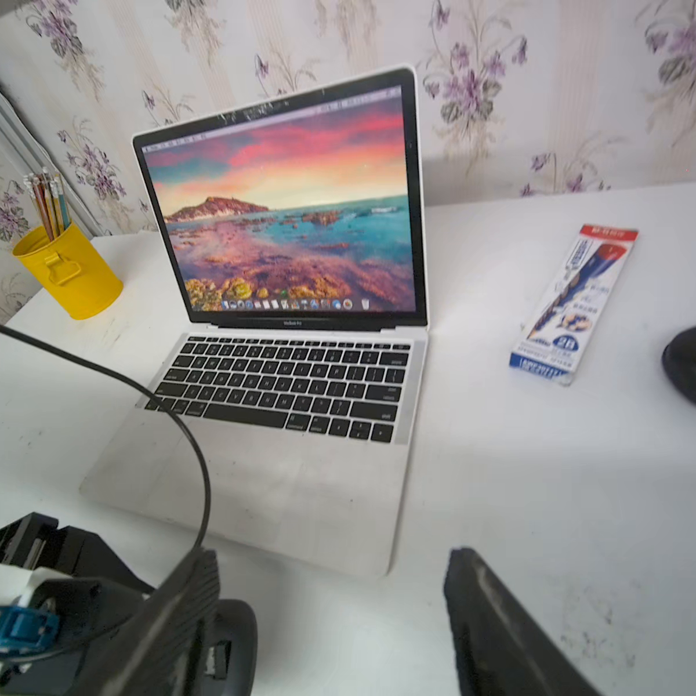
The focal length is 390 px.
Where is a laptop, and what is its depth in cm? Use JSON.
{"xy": [283, 184], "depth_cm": 36.6}
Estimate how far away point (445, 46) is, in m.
0.44
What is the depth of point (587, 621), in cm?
21.7
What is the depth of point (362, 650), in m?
0.24
